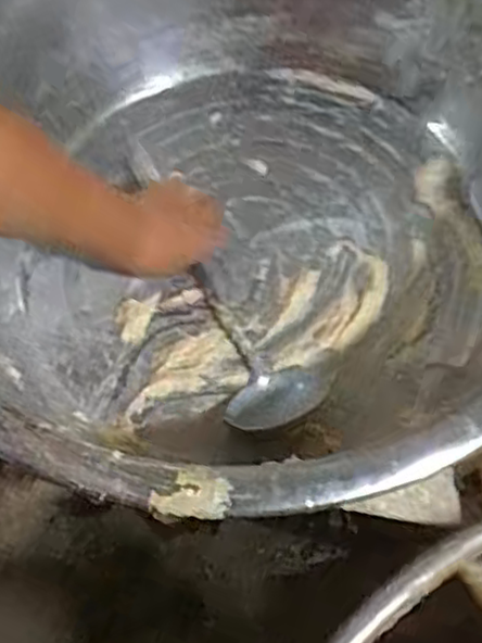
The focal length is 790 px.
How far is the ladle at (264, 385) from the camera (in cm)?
74.8
